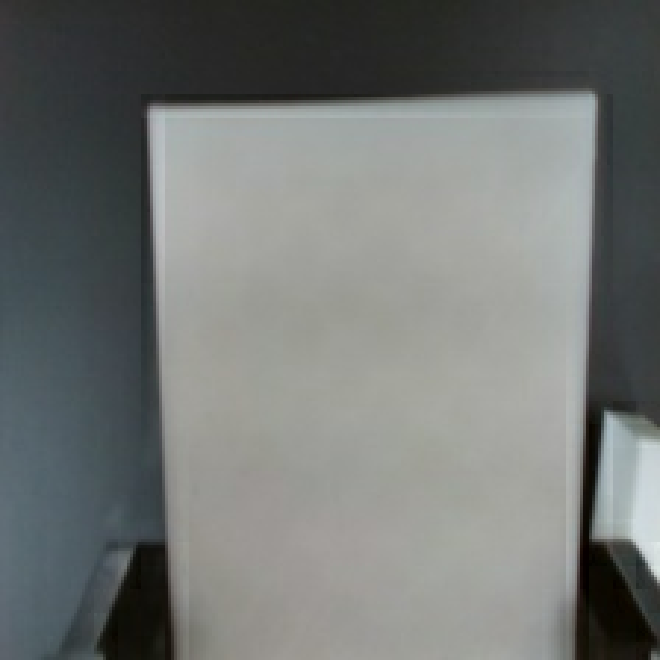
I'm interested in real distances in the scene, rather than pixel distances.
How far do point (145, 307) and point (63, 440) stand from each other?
2.34 inches

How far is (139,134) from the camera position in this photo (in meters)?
0.232

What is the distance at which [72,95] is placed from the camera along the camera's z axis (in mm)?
229

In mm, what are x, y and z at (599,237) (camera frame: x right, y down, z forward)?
(134, -25, 237)

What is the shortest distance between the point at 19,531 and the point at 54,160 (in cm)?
11.3

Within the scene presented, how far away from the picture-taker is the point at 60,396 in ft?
0.794

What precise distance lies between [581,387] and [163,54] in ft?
0.760

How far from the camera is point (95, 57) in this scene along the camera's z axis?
0.748 ft

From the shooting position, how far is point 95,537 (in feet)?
0.816

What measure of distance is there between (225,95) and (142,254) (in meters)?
0.062

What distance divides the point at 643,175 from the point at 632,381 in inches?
2.35

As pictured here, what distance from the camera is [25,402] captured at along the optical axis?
242 millimetres

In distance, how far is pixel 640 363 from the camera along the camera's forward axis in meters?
0.243

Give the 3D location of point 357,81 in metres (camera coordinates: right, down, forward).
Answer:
(0.012, -0.068, 0.230)

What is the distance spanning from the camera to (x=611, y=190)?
0.235m

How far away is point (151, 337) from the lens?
24.1 centimetres

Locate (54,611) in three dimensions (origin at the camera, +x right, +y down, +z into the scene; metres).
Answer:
(-0.151, 0.087, 0.251)

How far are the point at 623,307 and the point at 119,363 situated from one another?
26.0 cm
